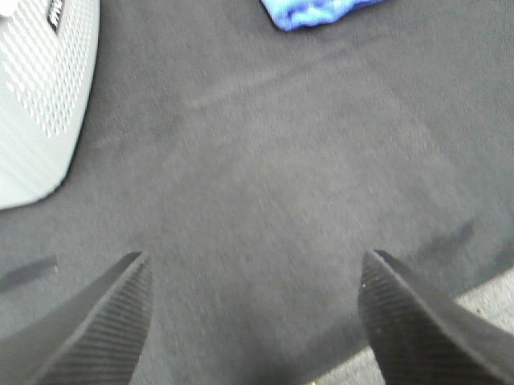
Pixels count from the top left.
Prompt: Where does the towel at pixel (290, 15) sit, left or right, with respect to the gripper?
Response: right

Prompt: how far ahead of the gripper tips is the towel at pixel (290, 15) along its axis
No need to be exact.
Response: 409 mm

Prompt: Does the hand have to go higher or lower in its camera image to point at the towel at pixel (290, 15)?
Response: up

